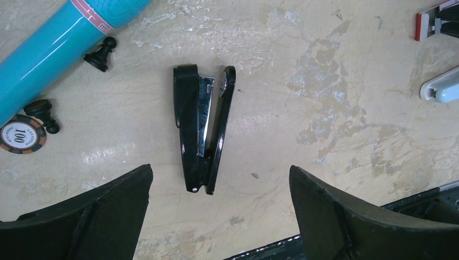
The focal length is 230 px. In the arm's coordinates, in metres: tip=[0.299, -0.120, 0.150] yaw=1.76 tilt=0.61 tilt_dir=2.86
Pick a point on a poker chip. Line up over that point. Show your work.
Poker chip: at (23, 134)
Where the gripper would land: (192, 124)
Gap right in the picture ≈ -0.162 m
Gap up in the picture ≈ -0.003 m
Picture right, in the arm's axes = (cos(yaw), sin(yaw)) = (cos(1.76), sin(1.76)) = (-0.188, 0.982)
Picture up, in the arm's axes = (-sin(yaw), cos(yaw)) = (-0.982, -0.188)
Move = gap right · picture right + gap up · picture up = -0.162 · (-0.188, 0.982) + (-0.003) · (-0.982, -0.188) = (0.033, -0.159) m
Target = tip + move = (0.299, -0.120) + (0.033, -0.159) = (0.332, -0.279) m
Length of the move = √(0.033² + (-0.159)²) = 0.162 m
Already lined up (within 0.02 m)? 0.162 ≥ 0.02, so no
